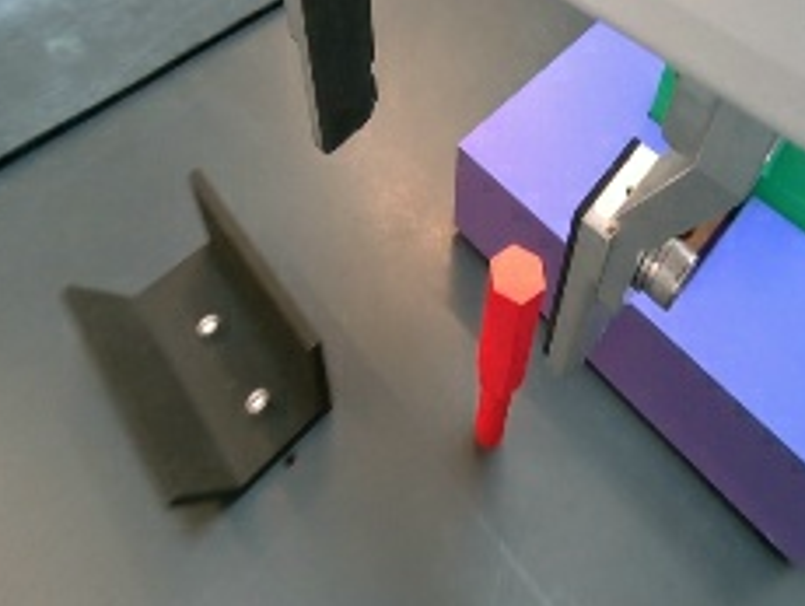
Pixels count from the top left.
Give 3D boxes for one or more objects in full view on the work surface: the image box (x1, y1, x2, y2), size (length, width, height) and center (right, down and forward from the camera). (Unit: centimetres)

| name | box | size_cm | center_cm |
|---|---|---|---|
| red hexagonal peg | [476, 245, 546, 448] | [2.1, 1.9, 10.0] | [4.5, 2.6, 24.8] |
| black metal bracket | [66, 172, 332, 504] | [11.8, 8.4, 4.8] | [-10.7, 2.1, 28.8] |

